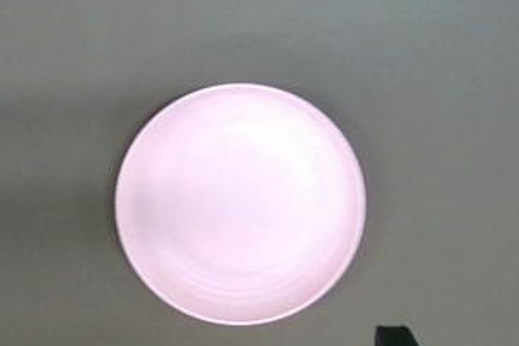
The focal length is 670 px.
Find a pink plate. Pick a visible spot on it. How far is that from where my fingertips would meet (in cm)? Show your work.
Where the fingertips would meet: at (178, 339), depth ~ 16.4 cm
Pink plate: at (239, 198), depth ~ 55.1 cm
Ahead = object depth - fingertip depth = 55.1 - 16.4 = 38.7 cm
Right of the fingertips ~ 2.5 cm
Down from the fingertips ~ 2.4 cm
Straight-line distance = sqrt(ahead**2 + right**2 + down**2) = sqrt(38.7**2 + 2.5**2 + 2.4**2) = 38.9 cm
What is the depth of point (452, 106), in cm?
54.7
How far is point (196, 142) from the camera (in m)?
0.547
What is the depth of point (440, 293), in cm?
56.3
